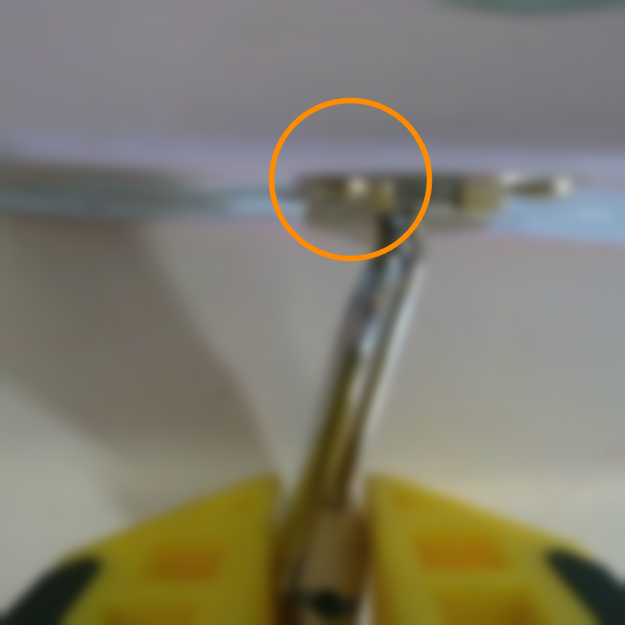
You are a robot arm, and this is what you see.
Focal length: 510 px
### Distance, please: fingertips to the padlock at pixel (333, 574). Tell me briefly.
The padlock at pixel (333, 574) is located 1.7 cm from the end effector's fingertips.

